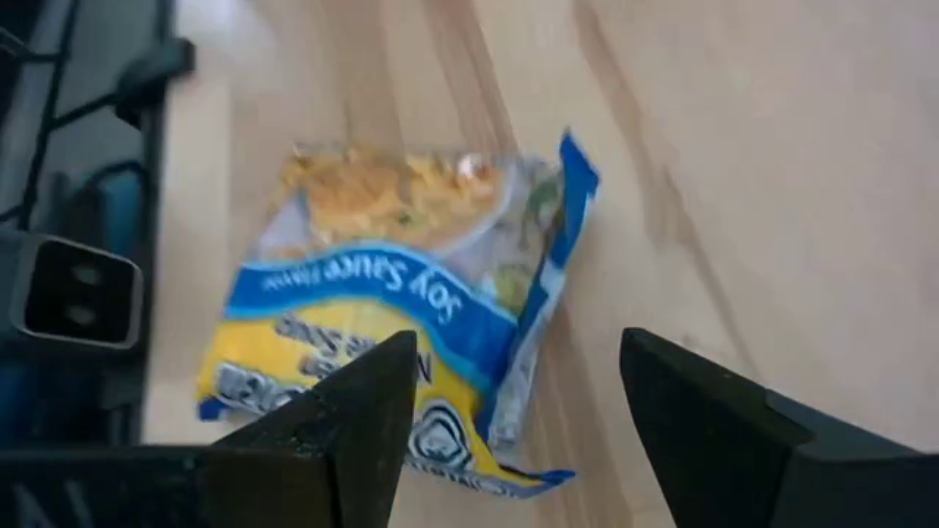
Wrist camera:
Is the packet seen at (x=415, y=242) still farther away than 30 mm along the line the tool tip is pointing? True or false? true
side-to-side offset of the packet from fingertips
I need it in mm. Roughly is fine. left: 28
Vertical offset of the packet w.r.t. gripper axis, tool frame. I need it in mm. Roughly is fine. up: 11
